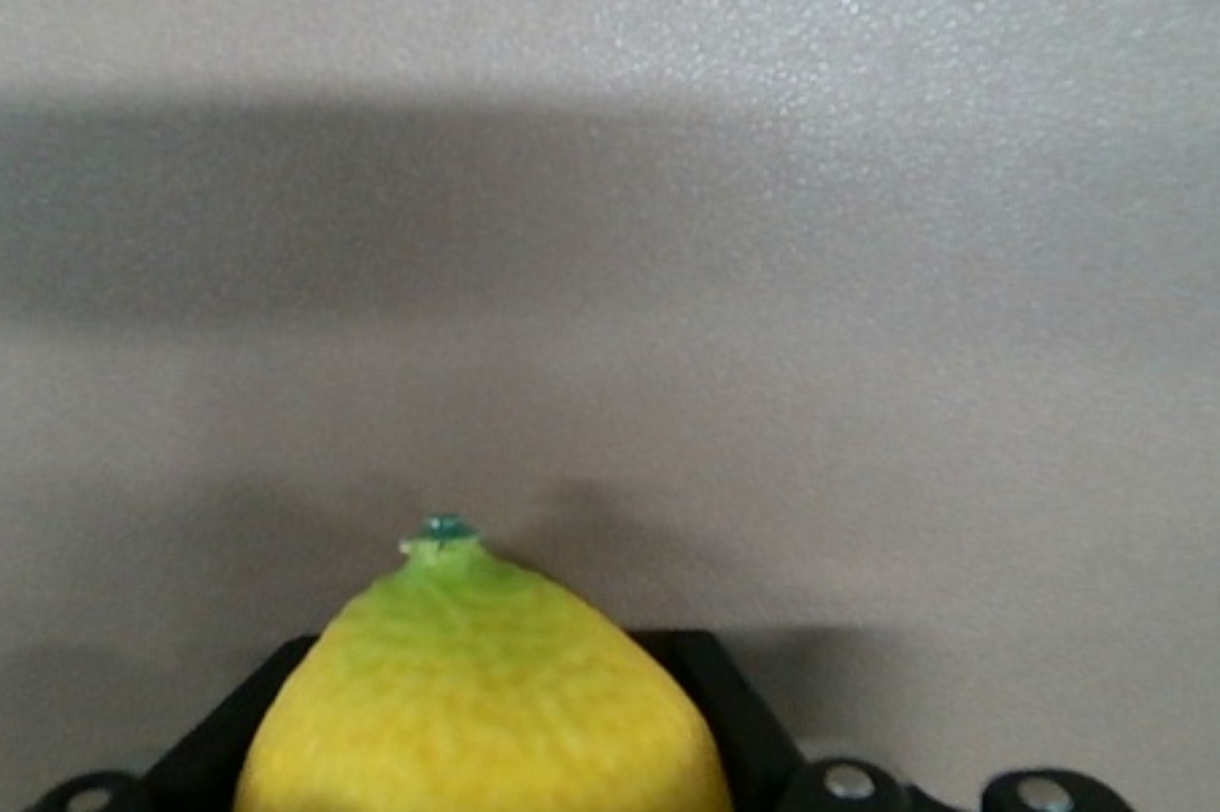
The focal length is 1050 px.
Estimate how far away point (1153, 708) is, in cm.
14.9
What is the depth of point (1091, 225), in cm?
13.7
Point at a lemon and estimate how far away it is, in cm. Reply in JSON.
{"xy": [473, 764], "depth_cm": 10.4}
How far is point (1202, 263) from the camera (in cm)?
13.8
